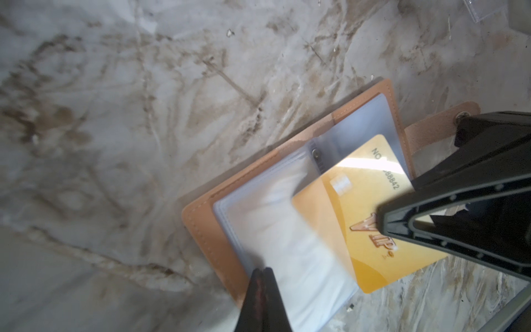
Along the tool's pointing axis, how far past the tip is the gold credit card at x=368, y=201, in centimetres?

roughly 2.3 cm

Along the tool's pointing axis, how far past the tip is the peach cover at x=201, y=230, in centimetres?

roughly 0.7 cm

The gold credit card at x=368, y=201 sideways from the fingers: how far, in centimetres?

right 5.9 cm

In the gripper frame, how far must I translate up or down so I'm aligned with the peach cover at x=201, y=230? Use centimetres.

up 2.4 cm

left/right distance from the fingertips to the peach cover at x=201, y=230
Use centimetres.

left 3.0 cm

